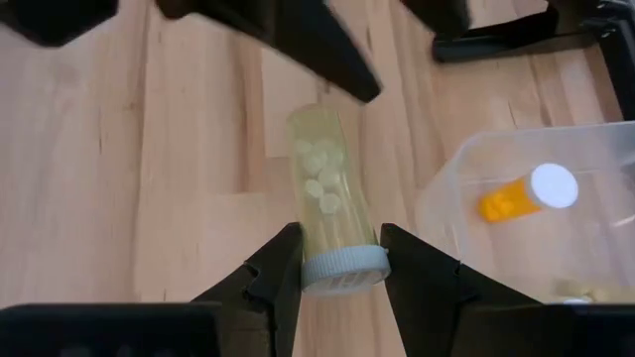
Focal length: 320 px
The real-world length of the orange bottle at (x=521, y=198) comes to approximately 6.3cm.
The depth of the pale yellow medicine bottle at (x=329, y=202) is 10.1cm.
